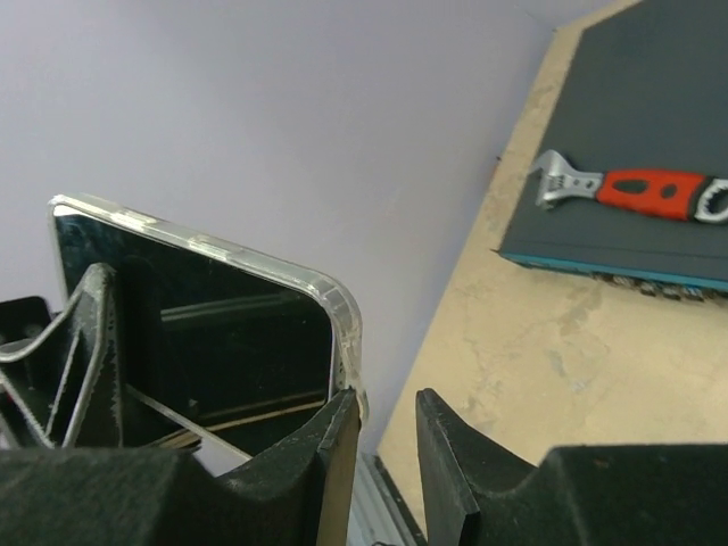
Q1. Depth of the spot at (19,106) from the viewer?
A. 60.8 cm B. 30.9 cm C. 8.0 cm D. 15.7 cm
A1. A.

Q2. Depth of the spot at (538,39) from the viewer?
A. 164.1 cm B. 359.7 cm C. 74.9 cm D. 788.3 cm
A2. C.

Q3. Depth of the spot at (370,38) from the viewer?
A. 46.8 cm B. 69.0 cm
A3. B.

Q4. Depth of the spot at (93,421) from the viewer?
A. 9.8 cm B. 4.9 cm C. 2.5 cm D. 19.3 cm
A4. D.

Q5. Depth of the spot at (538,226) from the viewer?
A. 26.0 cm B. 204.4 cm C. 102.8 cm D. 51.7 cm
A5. D.

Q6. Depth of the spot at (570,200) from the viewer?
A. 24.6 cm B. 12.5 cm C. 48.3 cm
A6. C.

